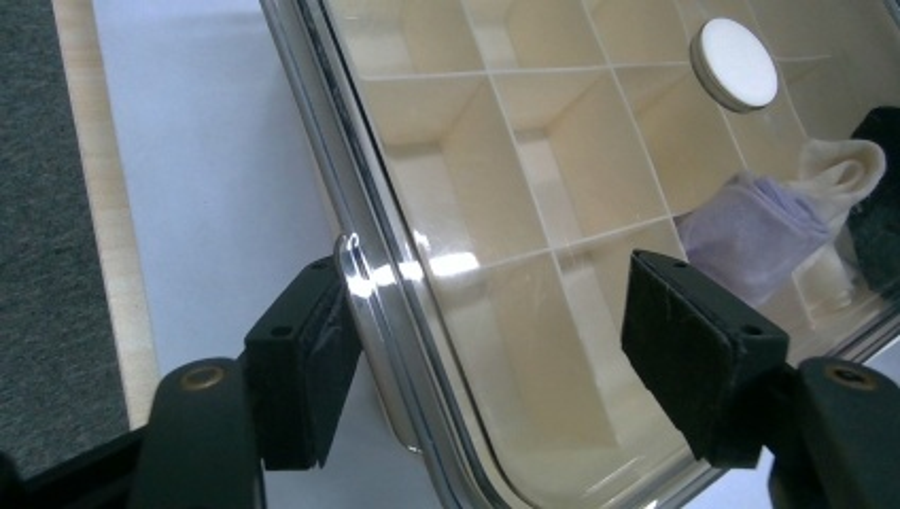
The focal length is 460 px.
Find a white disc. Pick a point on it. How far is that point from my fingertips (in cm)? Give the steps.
Where the fingertips would meet: at (489, 285), depth ≈ 11.4 cm
White disc: at (735, 64), depth ≈ 15.8 cm
Ahead = object depth - fingertip depth = 15.8 - 11.4 = 4.4 cm
Right of the fingertips ≈ 8.9 cm
Down from the fingertips ≈ -7.3 cm
Distance = √(ahead² + right² + down²) = √(4.4² + 8.9² + (-7.3)²) = 12.3 cm
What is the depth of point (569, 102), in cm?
20.1
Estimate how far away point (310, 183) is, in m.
0.174
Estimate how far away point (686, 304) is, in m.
0.080
